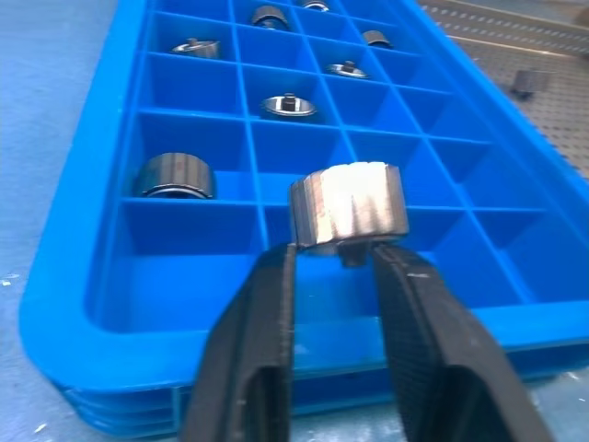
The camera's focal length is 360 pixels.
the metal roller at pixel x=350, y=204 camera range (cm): 9.6
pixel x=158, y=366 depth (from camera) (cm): 7.7
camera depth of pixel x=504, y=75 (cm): 42.4
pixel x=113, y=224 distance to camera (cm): 10.7
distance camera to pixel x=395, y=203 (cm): 9.9
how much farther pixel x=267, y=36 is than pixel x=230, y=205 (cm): 9.9
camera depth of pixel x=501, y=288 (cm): 14.6
